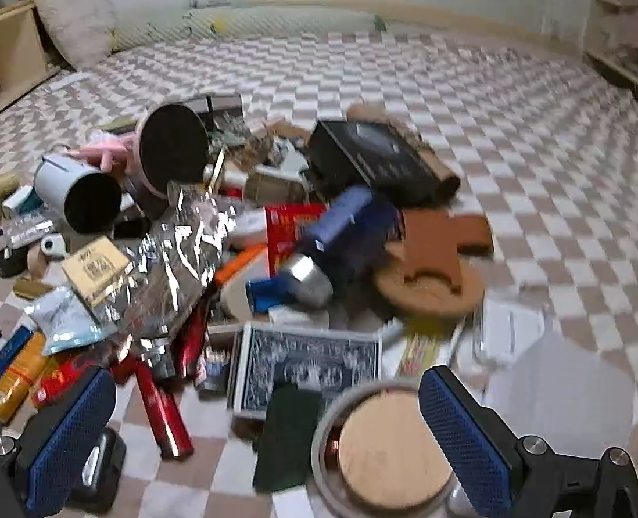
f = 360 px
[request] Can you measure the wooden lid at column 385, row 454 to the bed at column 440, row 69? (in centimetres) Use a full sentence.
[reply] The wooden lid at column 385, row 454 and the bed at column 440, row 69 are 82.8 cm apart.
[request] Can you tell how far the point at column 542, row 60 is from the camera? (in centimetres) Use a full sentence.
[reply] The camera sees the point at column 542, row 60 at a depth of 91.6 cm.
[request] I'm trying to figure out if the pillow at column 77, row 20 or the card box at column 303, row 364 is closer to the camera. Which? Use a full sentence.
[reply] Between the pillow at column 77, row 20 and the card box at column 303, row 364, the one closer to the camera is the card box.
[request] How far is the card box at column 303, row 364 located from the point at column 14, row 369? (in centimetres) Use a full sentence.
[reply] The segment joining the card box at column 303, row 364 and the point at column 14, row 369 has a length of 23.7 cm.
